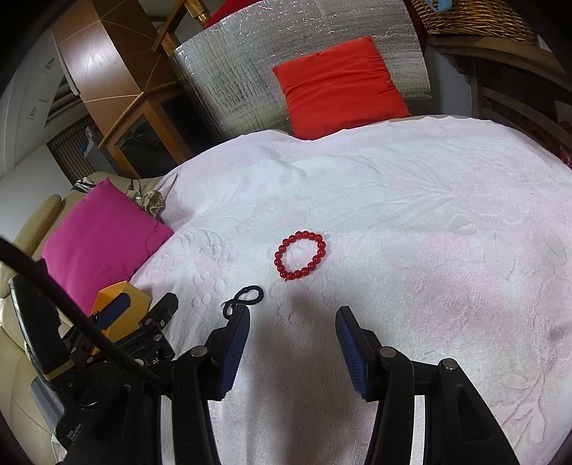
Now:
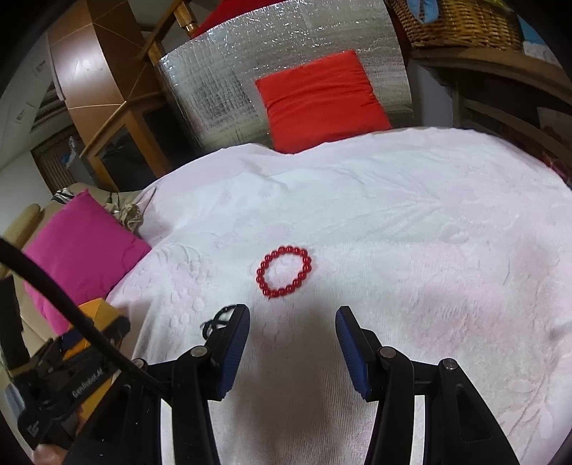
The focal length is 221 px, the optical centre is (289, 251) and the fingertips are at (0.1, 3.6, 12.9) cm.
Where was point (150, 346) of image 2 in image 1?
[173, 325]
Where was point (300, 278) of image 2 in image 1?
[315, 262]
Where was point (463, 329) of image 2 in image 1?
[462, 319]
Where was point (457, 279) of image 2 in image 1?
[462, 270]
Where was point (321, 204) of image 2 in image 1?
[337, 191]
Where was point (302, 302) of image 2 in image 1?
[315, 284]
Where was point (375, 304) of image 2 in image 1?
[382, 289]
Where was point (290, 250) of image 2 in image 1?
[306, 235]
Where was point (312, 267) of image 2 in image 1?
[326, 252]
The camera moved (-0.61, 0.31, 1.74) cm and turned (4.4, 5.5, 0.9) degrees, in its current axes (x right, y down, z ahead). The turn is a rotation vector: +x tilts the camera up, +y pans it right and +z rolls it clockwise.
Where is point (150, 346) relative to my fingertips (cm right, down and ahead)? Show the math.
In image 1: (173, 325)
Lens distortion: too large to triangulate
Estimated depth ≈ 23.5 cm
Right of the camera ≈ -18.8 cm
Down from the camera ≈ 12.9 cm
Offset = (right, down, depth) - fingertips = (-18.8, 12.9, 23.5) - (0.1, 3.6, 12.9) = (-18.9, 9.3, 10.6) cm
Would closing now pinch that exact spot? no
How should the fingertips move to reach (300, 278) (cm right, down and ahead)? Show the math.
In image 1: (315, 262)
Lens distortion: small
Without the rotation = (315, 262) rotated by (-4.4, -5.5, -0.9) degrees = (294, 279)
Parallax in x = 294 - 300 = -6 px, too small to triangulate
Estimated depth ≈ 22.6 cm
Right of the camera = (x - centre x) × depth / focal length = (300 - 289) × 22.6 / 221 = 1.1 cm
Down from the camera = (y - centre y) × depth / focal length = (278 - 251) × 22.6 / 221 = 2.8 cm
Offset = (right, down, depth) - fingertips = (1.1, 2.8, 22.6) - (0.1, 3.6, 12.9) = (1.0, -0.8, 9.7) cm
Would closing now pinch that exact spot? no
